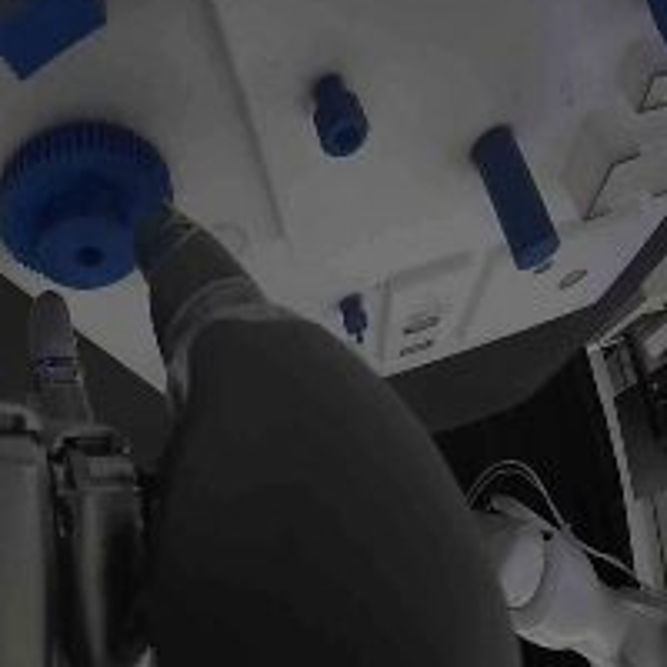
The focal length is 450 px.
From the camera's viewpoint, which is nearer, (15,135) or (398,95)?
(15,135)

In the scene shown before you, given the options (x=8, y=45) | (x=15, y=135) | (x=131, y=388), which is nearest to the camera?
(x=8, y=45)

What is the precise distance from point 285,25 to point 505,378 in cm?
51.5

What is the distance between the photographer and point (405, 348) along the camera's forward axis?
33.9 cm

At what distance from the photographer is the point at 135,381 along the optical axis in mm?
273

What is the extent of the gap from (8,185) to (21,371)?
15.9 cm

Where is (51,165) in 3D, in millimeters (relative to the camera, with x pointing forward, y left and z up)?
(105, 75, 40)

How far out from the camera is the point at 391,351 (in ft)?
1.101

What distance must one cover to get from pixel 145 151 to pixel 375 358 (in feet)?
0.817

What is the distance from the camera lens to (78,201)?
114mm

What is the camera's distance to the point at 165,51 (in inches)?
4.30

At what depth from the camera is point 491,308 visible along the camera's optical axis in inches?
12.91

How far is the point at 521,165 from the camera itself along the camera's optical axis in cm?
15.5

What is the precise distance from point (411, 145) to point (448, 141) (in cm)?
1.5

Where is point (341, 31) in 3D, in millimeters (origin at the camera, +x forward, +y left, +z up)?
(119, -7, 66)

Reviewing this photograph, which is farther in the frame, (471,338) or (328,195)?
(471,338)

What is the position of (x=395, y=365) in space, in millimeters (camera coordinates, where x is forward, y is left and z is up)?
(366, -49, -19)

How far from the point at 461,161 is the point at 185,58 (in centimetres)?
10.9

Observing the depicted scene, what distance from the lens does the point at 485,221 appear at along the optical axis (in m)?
0.236

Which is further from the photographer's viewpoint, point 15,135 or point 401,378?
point 401,378

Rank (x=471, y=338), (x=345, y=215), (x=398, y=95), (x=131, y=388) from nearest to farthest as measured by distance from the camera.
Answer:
(x=398, y=95) < (x=345, y=215) < (x=131, y=388) < (x=471, y=338)

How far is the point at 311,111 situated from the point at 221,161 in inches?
1.41

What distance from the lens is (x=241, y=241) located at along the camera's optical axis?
0.615 feet
